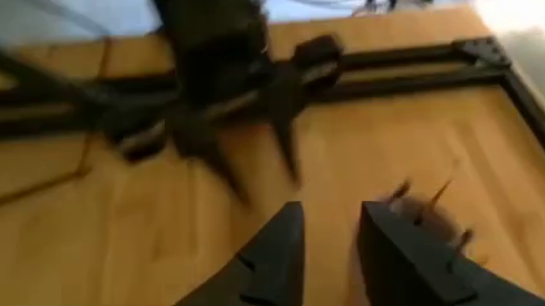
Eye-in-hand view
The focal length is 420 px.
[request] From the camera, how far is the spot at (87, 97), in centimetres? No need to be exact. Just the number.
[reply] 48
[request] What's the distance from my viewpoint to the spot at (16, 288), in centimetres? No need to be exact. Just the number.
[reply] 39
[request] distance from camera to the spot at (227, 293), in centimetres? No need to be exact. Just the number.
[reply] 6
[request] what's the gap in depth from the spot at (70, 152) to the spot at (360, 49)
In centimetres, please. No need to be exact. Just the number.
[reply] 8
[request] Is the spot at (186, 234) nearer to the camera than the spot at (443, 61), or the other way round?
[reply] spot at (186, 234)
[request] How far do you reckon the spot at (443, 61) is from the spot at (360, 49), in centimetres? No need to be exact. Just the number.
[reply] 11
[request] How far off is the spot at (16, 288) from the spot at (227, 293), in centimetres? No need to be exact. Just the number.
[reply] 41
